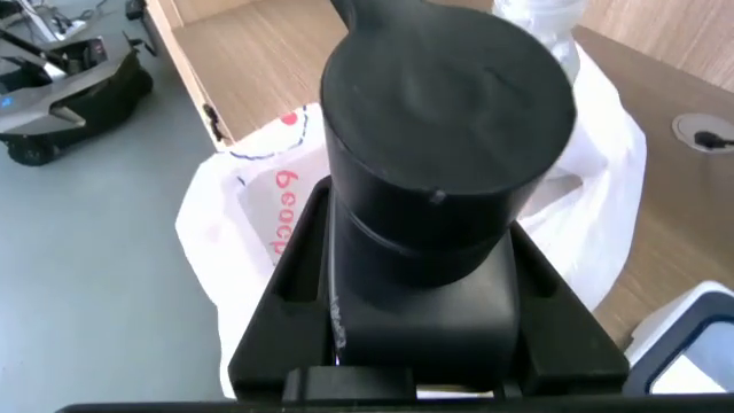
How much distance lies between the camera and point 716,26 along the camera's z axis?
1.291 feet

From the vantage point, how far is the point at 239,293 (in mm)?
204

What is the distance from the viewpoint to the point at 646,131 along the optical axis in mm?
404

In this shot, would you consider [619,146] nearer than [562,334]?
No

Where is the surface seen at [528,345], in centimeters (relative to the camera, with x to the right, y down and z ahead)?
(3.0, 2.6, 7.0)

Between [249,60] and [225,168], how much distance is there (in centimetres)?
34.5

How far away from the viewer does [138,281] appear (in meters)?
1.13

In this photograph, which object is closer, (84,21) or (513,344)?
(513,344)

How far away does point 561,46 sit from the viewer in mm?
174

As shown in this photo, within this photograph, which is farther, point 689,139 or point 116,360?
point 116,360

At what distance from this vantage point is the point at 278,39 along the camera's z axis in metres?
0.55

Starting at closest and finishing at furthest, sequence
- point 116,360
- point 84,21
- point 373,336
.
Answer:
point 373,336, point 116,360, point 84,21

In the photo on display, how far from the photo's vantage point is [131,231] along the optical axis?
49.11 inches

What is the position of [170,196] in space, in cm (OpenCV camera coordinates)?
(-70.5, -3.2, 134.2)

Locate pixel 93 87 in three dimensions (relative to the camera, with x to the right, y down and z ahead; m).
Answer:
(-0.995, -0.430, 1.353)

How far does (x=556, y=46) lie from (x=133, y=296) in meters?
1.25

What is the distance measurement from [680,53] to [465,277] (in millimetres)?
529

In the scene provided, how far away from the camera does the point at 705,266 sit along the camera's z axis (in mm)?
295

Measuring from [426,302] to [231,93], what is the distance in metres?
0.47

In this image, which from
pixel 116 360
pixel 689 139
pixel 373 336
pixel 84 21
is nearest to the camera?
pixel 373 336

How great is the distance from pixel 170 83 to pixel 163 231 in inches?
36.55

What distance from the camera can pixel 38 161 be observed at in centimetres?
140.9

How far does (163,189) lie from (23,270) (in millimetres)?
466
